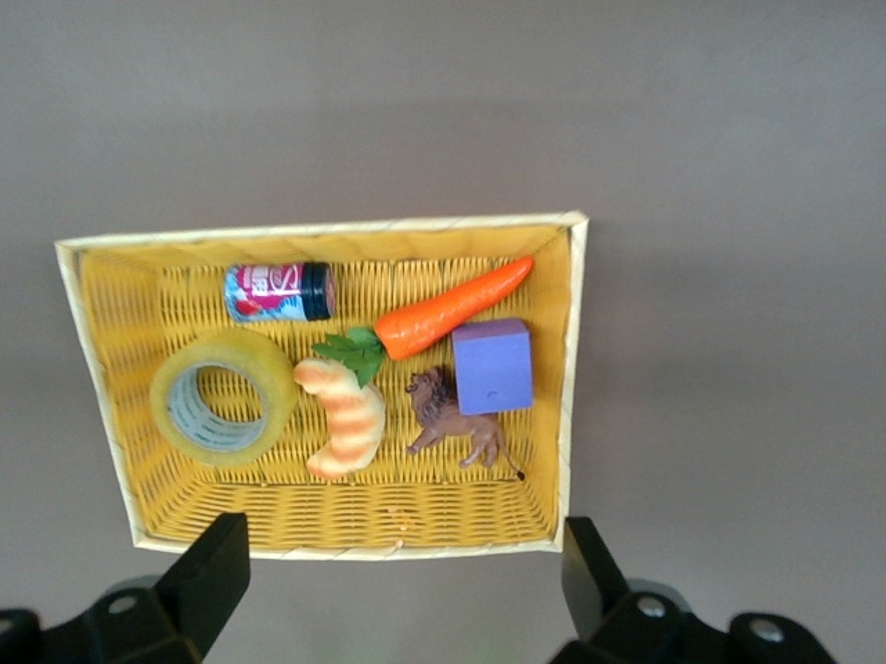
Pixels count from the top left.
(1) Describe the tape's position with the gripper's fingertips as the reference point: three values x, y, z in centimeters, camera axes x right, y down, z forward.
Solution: -19.4, 3.2, 30.1
